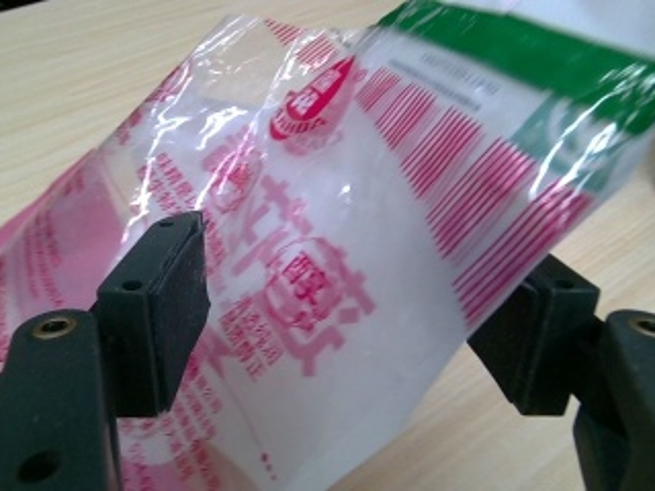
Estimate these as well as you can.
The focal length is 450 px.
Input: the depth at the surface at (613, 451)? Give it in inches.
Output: 2.5 inches, roughly.
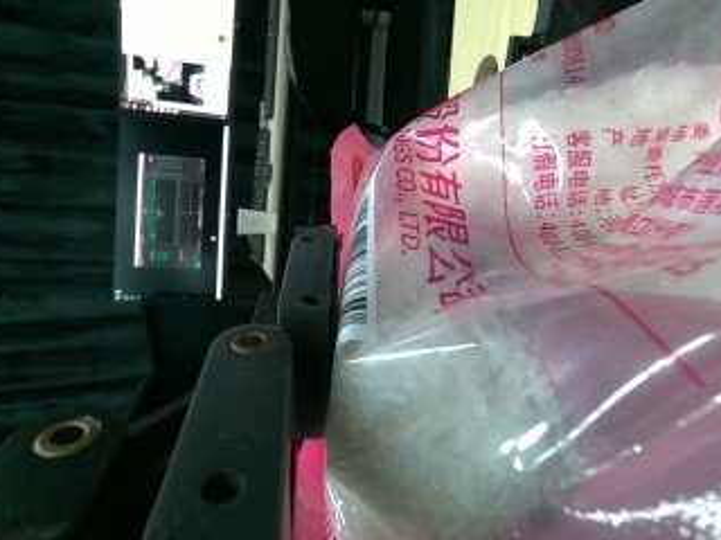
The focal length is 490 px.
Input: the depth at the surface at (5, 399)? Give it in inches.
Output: 74.9 inches, roughly.
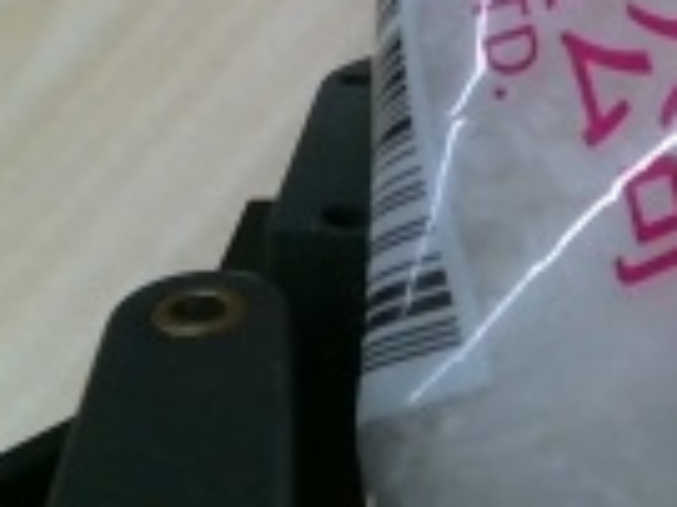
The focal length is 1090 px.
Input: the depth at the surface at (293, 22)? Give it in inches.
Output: 6.8 inches, roughly.
